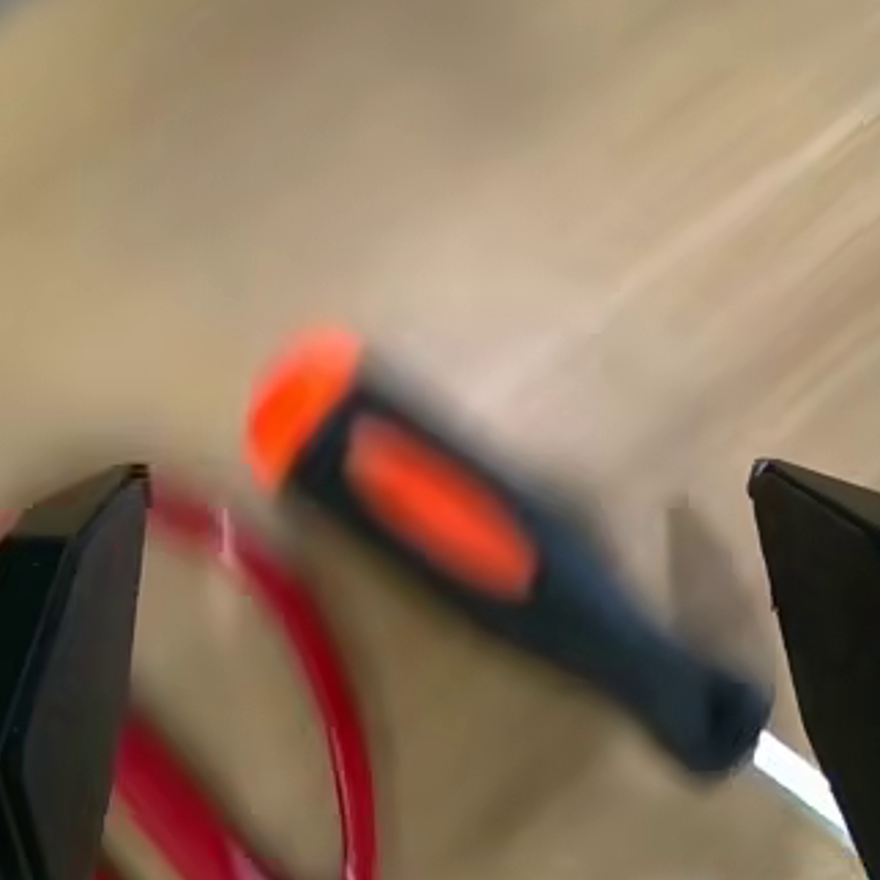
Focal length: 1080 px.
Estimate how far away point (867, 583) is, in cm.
10.2
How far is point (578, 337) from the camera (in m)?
0.173
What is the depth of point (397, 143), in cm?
17.8
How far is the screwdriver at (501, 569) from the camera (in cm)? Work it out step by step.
Actual size ≈ 9.6 cm
Edge pixels: (267, 375), (736, 764)
Size in the image = √((736 - 267)² + (764 - 375)²) = 609 px
Depth = focal length × actual size / size in the image = 1080 × 9.6 / 609 = 17.0 cm
